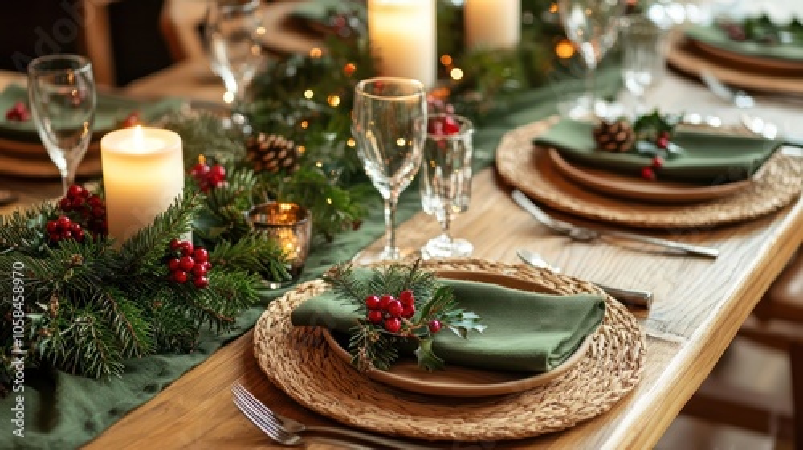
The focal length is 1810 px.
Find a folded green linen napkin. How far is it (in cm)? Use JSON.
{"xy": [503, 315], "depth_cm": 167.1}
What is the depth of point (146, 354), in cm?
165.5
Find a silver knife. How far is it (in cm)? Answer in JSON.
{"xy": [598, 233], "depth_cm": 196.8}
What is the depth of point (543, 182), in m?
2.110
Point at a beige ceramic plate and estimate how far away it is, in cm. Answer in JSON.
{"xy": [464, 373], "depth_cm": 159.8}
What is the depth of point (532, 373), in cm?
157.9
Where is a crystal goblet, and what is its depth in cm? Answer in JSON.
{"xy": [389, 140], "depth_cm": 179.6}
